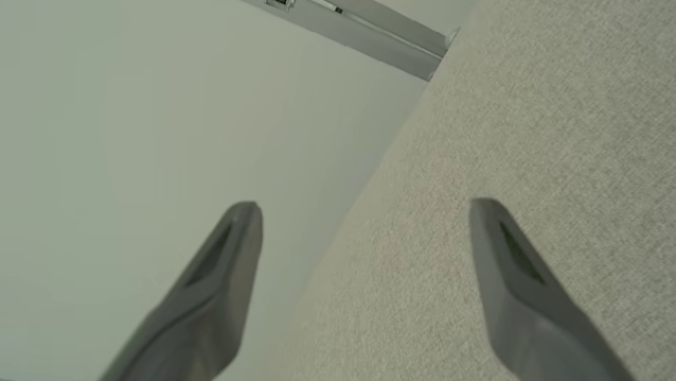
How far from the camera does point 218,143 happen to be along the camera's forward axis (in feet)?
2.584

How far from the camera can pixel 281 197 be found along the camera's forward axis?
844 mm

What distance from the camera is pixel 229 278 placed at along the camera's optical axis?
3.57 inches

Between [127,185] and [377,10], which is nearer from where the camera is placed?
[377,10]

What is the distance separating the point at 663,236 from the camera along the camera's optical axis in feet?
0.580

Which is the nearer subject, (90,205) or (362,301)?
(362,301)

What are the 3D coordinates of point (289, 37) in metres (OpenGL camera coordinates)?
(-0.066, 0.209, -0.705)

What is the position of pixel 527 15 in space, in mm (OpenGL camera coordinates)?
(112, 104, -303)

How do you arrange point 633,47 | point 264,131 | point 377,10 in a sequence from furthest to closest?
point 264,131
point 377,10
point 633,47

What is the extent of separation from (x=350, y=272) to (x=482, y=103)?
18.1cm

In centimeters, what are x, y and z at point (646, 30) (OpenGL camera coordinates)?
(12.9, 6.7, -21.1)

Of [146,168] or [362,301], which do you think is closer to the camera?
[362,301]

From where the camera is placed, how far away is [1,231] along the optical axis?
85.3cm

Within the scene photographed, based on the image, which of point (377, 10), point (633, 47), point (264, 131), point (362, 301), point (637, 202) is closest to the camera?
point (637, 202)

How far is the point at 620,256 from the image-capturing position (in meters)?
0.190

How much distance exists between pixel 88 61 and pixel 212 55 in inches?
6.73

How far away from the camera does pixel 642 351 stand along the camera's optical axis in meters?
0.172

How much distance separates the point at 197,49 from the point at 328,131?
21.9 cm

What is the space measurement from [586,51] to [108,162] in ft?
2.391

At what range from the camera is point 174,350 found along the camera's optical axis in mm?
77

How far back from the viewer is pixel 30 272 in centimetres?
89.9

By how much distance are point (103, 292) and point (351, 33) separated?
2.063ft

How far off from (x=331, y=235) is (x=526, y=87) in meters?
0.632
